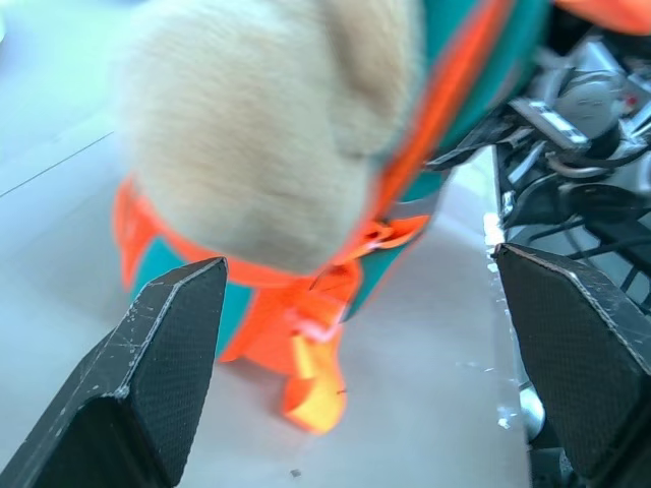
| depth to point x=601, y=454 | 63mm |
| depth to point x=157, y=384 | 63mm |
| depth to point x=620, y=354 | 60mm |
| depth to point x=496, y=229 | 491mm |
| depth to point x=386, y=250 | 225mm |
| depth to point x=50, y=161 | 308mm |
